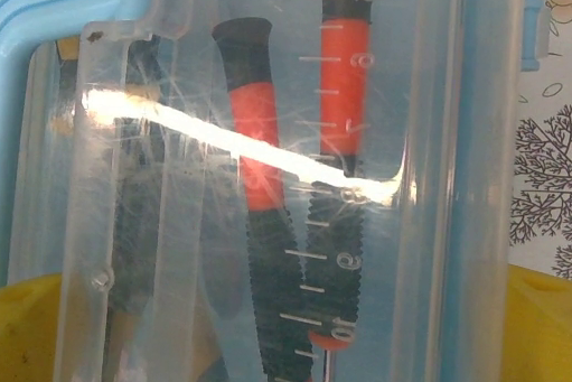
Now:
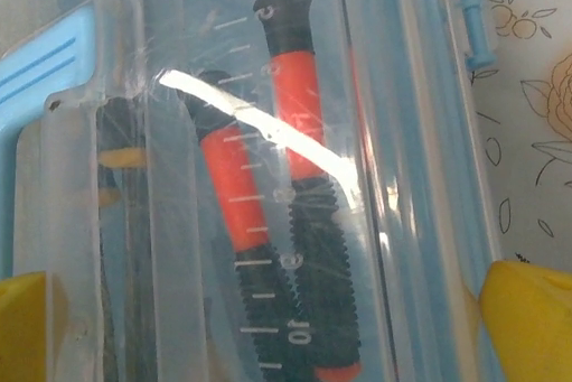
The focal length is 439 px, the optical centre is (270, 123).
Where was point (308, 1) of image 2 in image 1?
moved
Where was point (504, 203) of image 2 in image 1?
hidden
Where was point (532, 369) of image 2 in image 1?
on the gripper
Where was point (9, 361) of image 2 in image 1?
on the gripper
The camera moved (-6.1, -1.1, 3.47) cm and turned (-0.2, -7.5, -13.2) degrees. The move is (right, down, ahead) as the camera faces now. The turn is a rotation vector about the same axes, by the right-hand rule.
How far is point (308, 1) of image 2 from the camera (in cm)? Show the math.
Same point in image 1: it moved, so can't triangulate
Depth by eye: about 10.5 cm
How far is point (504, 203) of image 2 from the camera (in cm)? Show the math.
Same point in image 1: hidden, so can't triangulate
Depth by eye: about 16.3 cm
